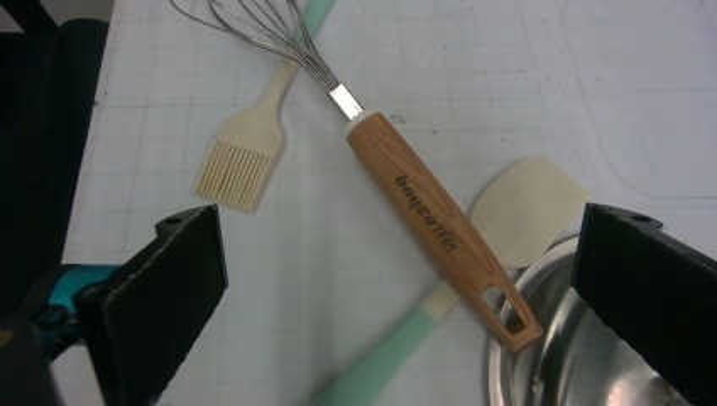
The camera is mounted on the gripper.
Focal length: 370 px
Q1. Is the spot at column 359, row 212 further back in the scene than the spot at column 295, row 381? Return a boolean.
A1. True

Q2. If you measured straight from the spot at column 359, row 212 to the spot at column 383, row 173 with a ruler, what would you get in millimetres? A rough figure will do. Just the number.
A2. 28

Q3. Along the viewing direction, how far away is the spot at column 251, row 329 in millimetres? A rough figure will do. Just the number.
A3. 162

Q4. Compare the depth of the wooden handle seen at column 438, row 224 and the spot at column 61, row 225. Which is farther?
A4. spot at column 61, row 225

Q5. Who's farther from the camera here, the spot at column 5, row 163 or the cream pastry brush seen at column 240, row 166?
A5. spot at column 5, row 163

